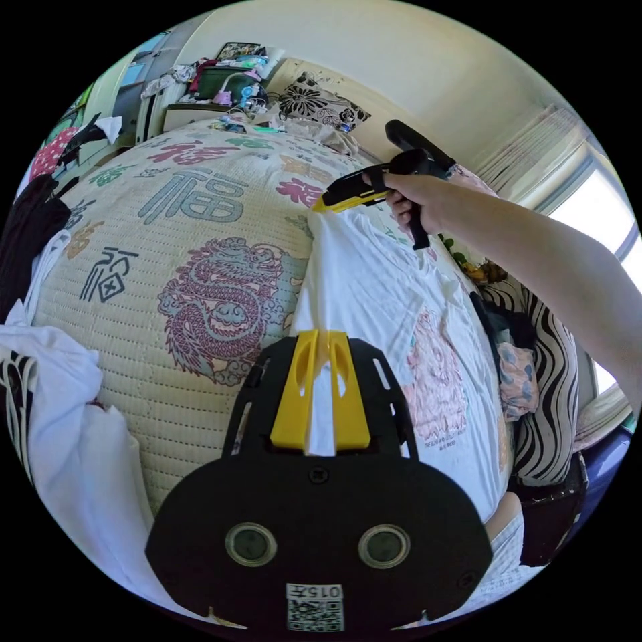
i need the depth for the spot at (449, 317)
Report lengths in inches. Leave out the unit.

14.8

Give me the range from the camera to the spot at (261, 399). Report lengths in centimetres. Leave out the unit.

7.4

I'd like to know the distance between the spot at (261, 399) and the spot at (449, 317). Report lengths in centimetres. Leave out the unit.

43.8

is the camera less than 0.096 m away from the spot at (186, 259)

No

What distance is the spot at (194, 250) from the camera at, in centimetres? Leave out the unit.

16.3

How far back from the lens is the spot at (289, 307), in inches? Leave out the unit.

7.5

